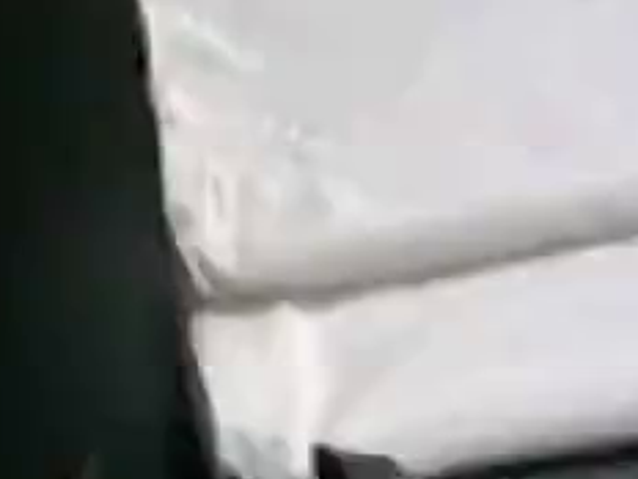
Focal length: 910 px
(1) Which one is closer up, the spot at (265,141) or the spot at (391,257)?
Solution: spot at (391,257)
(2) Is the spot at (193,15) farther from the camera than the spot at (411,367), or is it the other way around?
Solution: spot at (193,15)
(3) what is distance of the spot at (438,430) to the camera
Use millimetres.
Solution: 254
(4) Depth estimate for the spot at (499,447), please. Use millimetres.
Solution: 254
